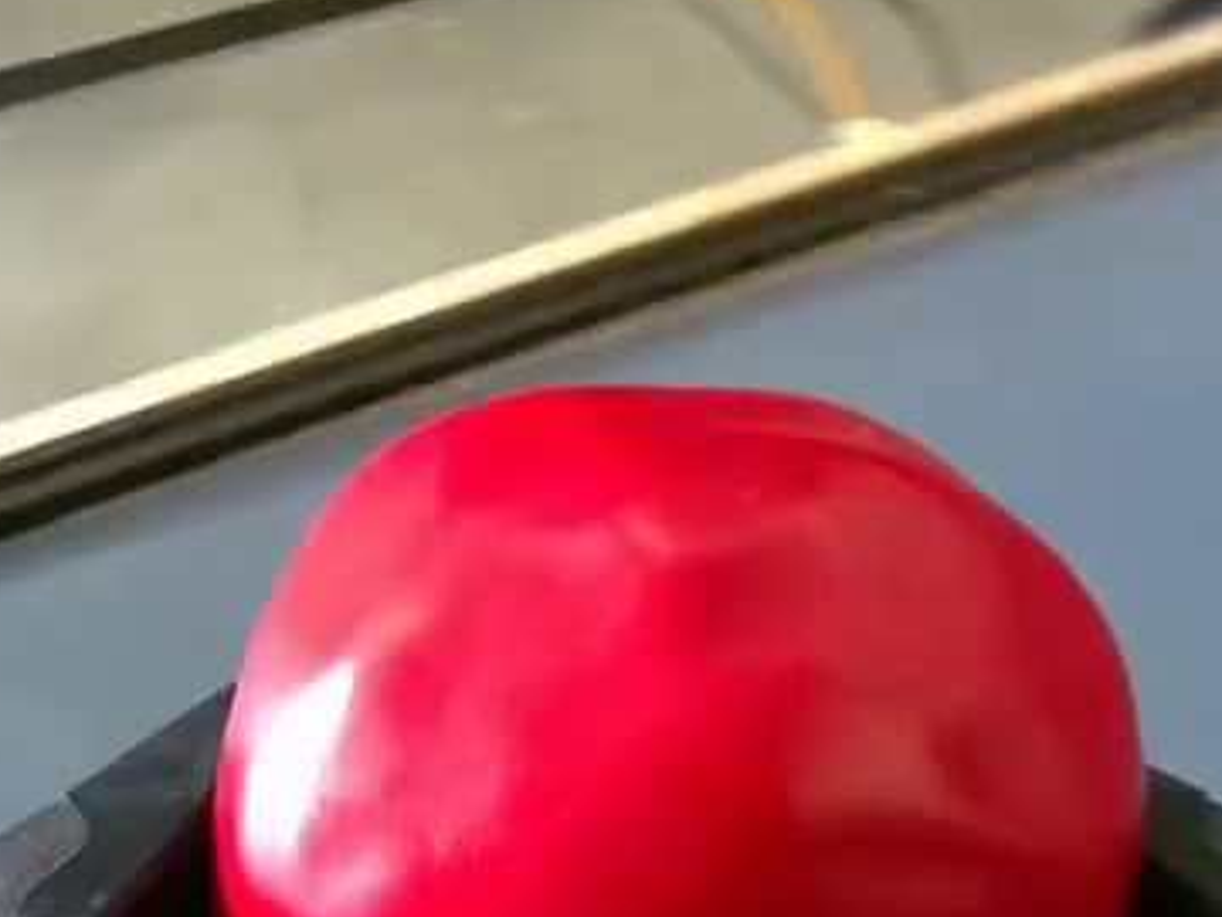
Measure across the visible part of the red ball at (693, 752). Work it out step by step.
Actual size ≈ 5.7 cm
Edges: (225, 752), (1138, 752)
Apparent size = 1138 - 225 = 913 px
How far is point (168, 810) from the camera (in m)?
0.074
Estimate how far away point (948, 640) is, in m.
0.062
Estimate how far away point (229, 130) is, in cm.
159.8
